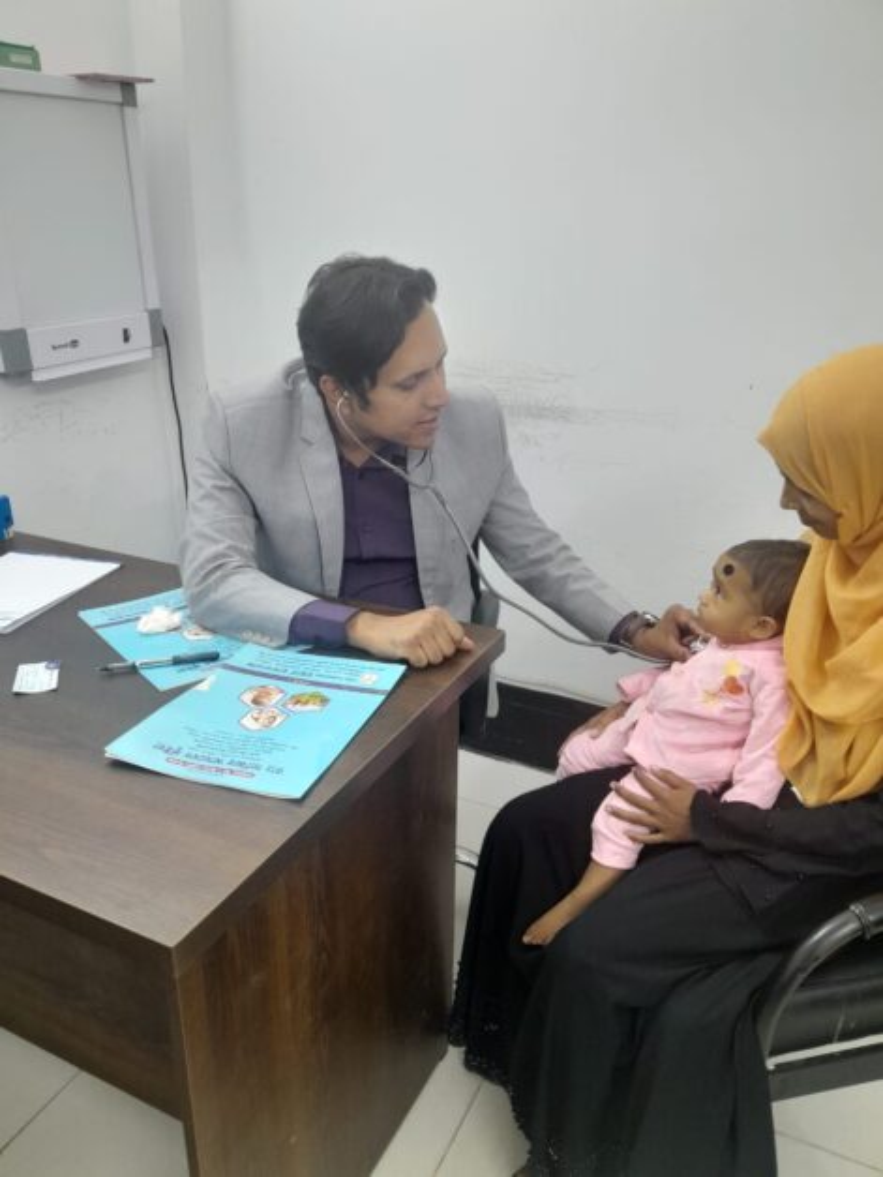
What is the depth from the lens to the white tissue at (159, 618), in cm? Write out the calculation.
Edges: (138, 620), (182, 620)
Real size across the line of sight ~ 6.5 cm
Size in pixels = 182 - 138 = 44 px
Focal length ~ 850 px
Distance from the camera = focal length * real size / size in pixels = 850 * 6.5 / 44 = 125.6 cm
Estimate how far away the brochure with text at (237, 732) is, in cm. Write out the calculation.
Edges: (105, 756), (405, 669)
Real size across the line of sight ~ 36.1 cm
Size in pixels = sqrt((405 - 105)**2 + (756 - 669)**2) = 312 px
Distance from the camera = focal length * real size / size in pixels = 850 * 36.1 / 312 = 98.3 cm
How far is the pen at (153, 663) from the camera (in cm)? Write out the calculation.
Edges: (100, 670), (220, 655)
Real size across the line of sight ~ 15.8 cm
Size in pixels = sqrt((220 - 100)**2 + (670 - 655)**2) = 121 px
Distance from the camera = focal length * real size / size in pixels = 850 * 15.8 / 121 = 111.0 cm
